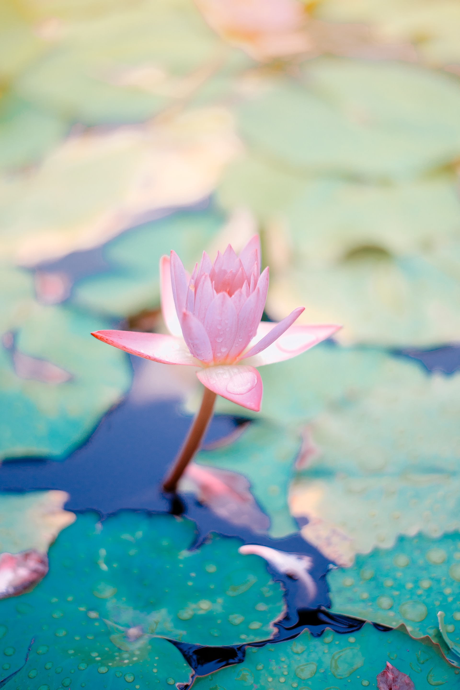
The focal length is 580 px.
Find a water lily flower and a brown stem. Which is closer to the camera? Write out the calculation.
Water lily flower: at (220, 328), depth ~ 21.0 cm
Brown stem: at (192, 441), depth ~ 24.6 cm
Compare the depths: 21.0 < 24.6
Answer: water lily flower
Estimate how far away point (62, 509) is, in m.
0.262
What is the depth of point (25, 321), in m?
0.335
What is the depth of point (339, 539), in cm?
24.7
